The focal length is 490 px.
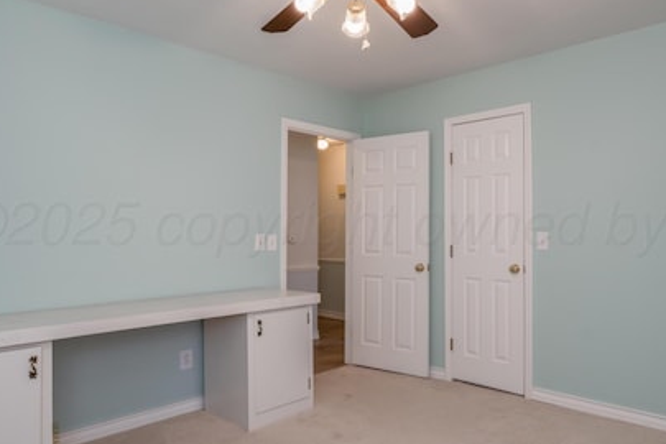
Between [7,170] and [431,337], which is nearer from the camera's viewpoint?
[7,170]

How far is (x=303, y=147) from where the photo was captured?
5951 millimetres

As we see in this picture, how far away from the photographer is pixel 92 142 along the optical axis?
2.99 m

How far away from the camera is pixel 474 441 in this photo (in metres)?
2.66

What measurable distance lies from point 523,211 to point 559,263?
1.47ft

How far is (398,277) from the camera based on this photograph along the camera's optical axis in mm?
4082

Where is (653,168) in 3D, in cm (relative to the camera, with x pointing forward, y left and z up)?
(280, -196, 33)

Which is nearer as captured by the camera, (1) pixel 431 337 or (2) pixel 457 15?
(2) pixel 457 15

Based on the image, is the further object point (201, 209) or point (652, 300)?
point (201, 209)

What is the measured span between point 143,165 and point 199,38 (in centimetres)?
88

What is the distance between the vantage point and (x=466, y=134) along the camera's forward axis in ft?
12.3

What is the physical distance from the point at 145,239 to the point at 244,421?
1274 millimetres

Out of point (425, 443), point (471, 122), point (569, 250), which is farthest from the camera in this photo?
point (471, 122)

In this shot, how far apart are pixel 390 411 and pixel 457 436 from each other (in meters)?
0.54

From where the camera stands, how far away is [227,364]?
124 inches

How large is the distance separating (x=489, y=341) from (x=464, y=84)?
199 cm

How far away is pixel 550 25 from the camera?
9.25 feet

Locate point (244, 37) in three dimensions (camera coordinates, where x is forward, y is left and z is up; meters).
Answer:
(3.17, 0.54, 1.16)

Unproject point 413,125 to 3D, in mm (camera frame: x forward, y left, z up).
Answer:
(4135, -701, 820)

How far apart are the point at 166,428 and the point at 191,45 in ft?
7.99

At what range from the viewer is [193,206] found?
3.40 meters

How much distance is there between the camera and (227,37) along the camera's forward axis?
3.18 meters

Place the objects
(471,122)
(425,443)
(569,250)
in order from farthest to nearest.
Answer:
(471,122) → (569,250) → (425,443)
